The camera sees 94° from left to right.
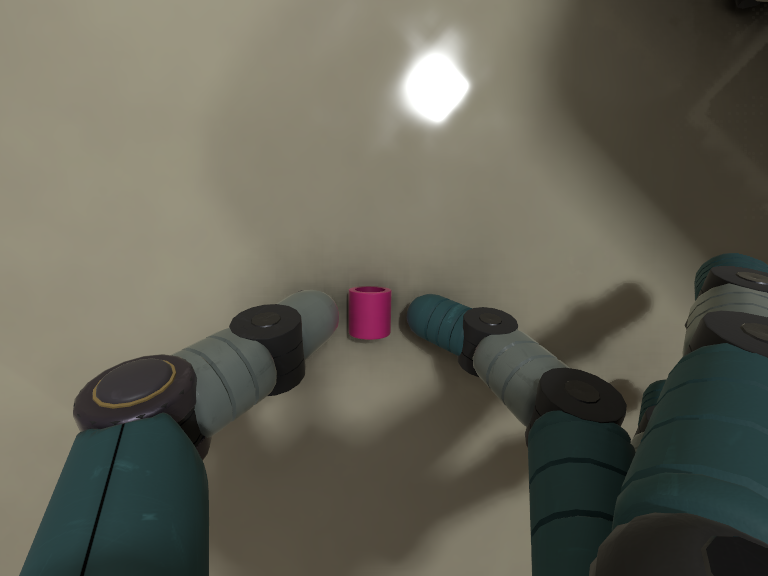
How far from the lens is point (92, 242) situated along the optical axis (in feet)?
0.683

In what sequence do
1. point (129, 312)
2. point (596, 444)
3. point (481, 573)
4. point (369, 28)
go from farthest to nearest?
1. point (481, 573)
2. point (129, 312)
3. point (369, 28)
4. point (596, 444)

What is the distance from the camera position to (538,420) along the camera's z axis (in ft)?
0.408

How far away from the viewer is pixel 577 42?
0.197 metres

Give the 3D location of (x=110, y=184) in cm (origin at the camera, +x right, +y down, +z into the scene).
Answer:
(-15.4, -5.8, 20.3)

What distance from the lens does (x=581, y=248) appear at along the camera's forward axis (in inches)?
8.52

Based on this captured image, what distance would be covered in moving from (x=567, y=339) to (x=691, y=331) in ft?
0.369

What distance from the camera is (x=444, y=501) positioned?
0.799ft

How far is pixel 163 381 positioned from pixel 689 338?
171 mm

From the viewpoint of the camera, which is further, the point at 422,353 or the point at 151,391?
the point at 422,353

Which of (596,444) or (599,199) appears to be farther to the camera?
(599,199)

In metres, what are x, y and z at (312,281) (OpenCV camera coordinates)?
(-0.043, -0.004, 0.215)

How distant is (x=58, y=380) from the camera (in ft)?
0.727

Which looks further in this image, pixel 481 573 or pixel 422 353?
pixel 481 573

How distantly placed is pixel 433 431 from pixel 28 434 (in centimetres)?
25.7

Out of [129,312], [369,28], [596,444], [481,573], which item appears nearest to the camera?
[596,444]

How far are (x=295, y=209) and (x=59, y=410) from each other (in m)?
0.196

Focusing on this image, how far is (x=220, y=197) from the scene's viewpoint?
8.10 inches

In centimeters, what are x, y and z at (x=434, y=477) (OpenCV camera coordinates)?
(3.4, 12.7, 24.0)

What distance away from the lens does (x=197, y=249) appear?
0.210 meters

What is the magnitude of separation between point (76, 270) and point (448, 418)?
24.2 cm

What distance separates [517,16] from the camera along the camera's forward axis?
0.636ft

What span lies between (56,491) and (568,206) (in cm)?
24.7
